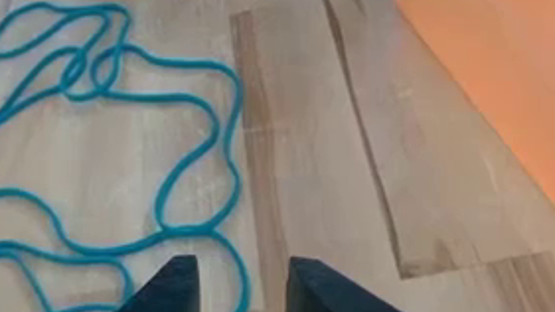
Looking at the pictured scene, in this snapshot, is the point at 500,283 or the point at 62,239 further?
the point at 62,239

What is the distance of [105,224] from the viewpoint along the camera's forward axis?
0.246 meters

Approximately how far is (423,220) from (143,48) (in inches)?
6.39

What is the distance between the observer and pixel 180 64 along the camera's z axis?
295 millimetres

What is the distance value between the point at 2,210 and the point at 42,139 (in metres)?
0.039

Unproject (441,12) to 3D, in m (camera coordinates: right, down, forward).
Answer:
(0.054, -0.048, 0.226)

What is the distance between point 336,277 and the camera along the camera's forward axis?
0.099 m

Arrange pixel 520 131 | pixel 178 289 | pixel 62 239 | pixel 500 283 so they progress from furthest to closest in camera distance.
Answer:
pixel 62 239, pixel 520 131, pixel 500 283, pixel 178 289

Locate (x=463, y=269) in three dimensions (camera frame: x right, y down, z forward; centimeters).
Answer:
(5.5, 3.5, 20.3)

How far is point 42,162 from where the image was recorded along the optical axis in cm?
27.7

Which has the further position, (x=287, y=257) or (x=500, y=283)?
(x=287, y=257)

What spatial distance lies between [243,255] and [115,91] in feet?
0.379

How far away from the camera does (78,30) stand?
0.333 m

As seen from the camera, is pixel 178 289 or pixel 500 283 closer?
pixel 178 289

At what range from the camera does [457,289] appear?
0.652 ft

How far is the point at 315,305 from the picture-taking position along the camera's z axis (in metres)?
0.090

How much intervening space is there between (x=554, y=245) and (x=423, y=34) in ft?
0.326

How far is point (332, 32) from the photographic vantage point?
283mm

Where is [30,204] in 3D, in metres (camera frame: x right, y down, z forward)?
(-0.105, 0.020, 0.262)

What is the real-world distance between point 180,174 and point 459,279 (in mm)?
110

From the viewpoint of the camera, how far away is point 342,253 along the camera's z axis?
0.706 ft

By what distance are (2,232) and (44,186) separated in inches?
1.02

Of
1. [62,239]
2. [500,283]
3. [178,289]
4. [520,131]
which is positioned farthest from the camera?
[62,239]
